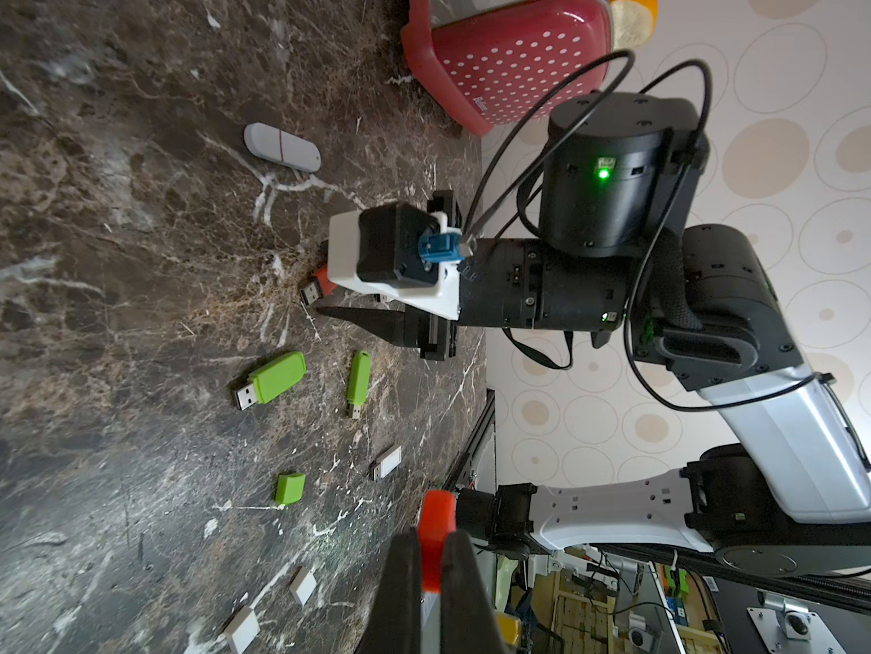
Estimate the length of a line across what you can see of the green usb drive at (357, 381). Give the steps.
Actual span: about 5.5 cm
Edges: (353, 418), (362, 351)
Apparent span = sqrt((362 - 353)^2 + (418 - 351)^2) = 68 px
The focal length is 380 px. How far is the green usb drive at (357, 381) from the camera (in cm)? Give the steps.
Distance from the camera = focal length * actual span / apparent span = 380 * 5.5 / 68 = 30.7 cm
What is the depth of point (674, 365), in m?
0.212
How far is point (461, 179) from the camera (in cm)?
57.5
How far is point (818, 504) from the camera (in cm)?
28.7
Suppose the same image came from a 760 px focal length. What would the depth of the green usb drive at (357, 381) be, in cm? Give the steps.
Distance from the camera = focal length * actual span / apparent span = 760 * 5.5 / 68 = 61.5 cm
